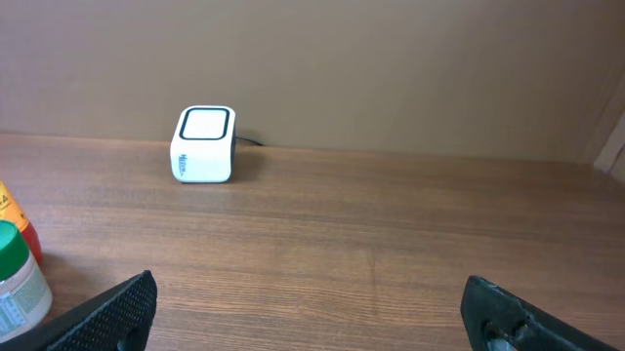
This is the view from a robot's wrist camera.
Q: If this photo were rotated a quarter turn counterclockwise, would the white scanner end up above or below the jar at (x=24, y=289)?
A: Above.
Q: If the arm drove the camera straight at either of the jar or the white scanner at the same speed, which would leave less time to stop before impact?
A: The jar.
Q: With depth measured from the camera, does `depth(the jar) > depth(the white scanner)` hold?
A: No.
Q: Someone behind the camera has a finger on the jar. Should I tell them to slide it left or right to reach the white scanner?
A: Right.
